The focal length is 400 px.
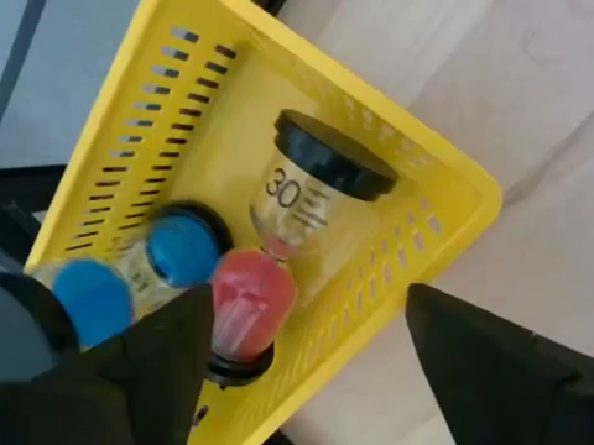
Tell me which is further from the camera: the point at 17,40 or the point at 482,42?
the point at 17,40

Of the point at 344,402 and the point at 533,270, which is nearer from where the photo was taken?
the point at 533,270

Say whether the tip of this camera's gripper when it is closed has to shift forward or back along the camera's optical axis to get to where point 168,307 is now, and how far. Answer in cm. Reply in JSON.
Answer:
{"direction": "back", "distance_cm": 2.5}

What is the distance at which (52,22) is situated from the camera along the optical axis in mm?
1126

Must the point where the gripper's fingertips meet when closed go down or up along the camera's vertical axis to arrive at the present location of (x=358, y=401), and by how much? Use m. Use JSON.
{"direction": "down", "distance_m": 0.060}

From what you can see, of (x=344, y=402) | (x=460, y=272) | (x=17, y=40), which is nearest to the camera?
(x=460, y=272)

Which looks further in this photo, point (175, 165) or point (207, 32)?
point (175, 165)

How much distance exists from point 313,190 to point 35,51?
4.615 ft

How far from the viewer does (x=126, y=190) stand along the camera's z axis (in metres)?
0.15

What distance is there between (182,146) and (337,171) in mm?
77

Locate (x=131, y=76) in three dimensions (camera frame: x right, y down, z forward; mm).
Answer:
(-50, -45, 119)

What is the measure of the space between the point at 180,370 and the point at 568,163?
0.451ft

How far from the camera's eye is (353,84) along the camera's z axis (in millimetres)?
102

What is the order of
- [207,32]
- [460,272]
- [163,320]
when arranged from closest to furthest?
[163,320] < [207,32] < [460,272]

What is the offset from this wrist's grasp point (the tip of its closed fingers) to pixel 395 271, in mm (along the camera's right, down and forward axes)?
(27, -5, 16)

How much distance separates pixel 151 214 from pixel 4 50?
1.46 m

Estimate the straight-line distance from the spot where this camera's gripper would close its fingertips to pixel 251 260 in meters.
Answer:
0.04

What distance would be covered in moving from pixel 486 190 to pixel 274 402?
0.10m

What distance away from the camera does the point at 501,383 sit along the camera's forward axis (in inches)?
2.80

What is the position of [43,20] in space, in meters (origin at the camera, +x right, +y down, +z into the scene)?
(-0.747, -0.598, 1.133)

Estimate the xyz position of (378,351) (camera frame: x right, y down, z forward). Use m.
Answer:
(0.034, 0.055, 0.173)

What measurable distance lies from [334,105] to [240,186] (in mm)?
55

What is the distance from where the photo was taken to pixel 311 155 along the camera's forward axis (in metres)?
0.12

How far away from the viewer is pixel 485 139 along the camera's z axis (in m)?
0.14

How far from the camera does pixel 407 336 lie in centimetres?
16.7

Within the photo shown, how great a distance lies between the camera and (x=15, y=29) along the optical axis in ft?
3.87

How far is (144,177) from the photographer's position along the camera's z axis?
15.8 centimetres
